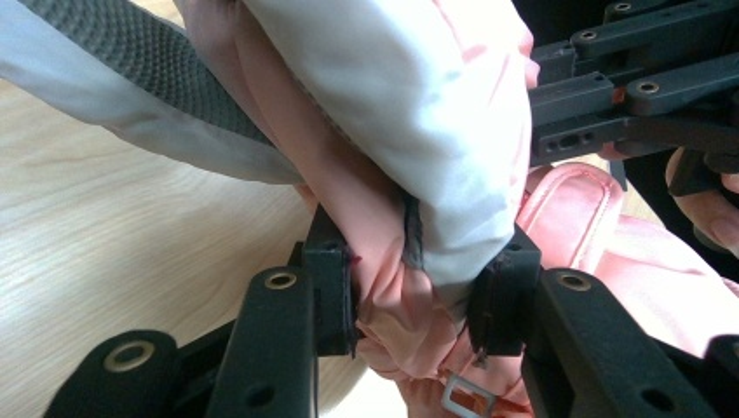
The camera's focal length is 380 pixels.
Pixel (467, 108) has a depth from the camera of 2.5 in.
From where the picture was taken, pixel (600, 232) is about 4.2 in away.
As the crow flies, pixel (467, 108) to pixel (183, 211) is 6.8 in.
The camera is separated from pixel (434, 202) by 2.7 in.
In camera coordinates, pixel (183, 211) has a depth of 7.7 in.
